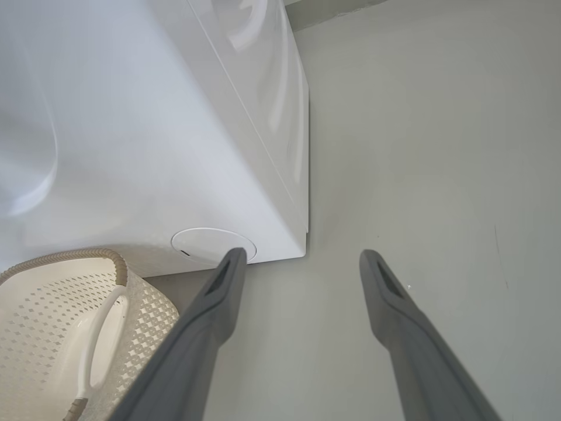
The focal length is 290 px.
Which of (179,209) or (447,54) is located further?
(447,54)

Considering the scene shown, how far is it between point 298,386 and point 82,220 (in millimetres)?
293

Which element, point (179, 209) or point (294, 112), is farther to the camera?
point (294, 112)

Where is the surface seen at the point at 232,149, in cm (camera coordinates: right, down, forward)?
(-3.6, -4.7, 22.3)

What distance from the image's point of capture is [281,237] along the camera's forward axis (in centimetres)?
32.6

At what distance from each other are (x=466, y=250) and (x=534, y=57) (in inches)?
15.51

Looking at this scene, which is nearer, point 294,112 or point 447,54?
point 294,112

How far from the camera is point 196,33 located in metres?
0.194

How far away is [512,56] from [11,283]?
0.872 meters

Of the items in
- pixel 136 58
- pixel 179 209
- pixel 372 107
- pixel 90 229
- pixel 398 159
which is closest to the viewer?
pixel 136 58

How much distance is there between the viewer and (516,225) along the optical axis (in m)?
0.313

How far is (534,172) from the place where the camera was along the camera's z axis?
0.339m

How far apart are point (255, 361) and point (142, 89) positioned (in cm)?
30.1

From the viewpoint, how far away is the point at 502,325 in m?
0.267

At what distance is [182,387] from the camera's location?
0.185 ft

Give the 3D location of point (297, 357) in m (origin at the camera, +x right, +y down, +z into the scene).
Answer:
(0.019, 0.165, 0.321)

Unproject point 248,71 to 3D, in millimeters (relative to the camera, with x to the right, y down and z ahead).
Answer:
(-30, -133, 276)

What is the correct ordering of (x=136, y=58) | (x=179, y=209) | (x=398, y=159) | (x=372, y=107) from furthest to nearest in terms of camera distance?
(x=372, y=107)
(x=398, y=159)
(x=179, y=209)
(x=136, y=58)

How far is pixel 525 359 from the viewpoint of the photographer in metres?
0.245

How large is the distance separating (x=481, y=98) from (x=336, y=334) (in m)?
0.427

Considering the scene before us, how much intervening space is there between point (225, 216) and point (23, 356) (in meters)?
0.402

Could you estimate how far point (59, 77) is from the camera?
17.8 centimetres

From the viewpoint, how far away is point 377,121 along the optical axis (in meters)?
0.493
